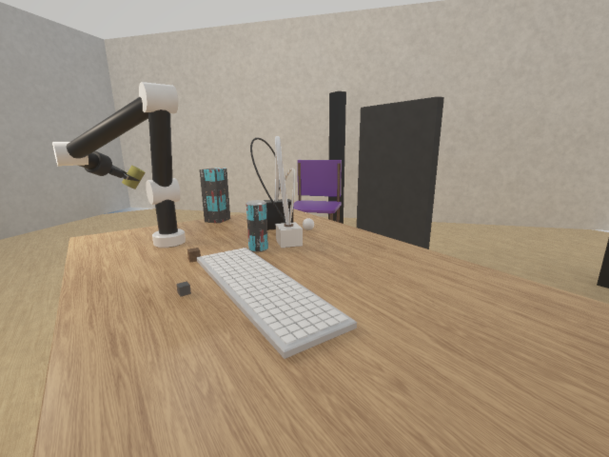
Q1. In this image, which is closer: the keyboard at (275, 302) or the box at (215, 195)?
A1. The keyboard.

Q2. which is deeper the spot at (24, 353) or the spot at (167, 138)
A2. The spot at (24, 353).

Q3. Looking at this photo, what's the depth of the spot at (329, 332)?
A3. 45.7 centimetres.

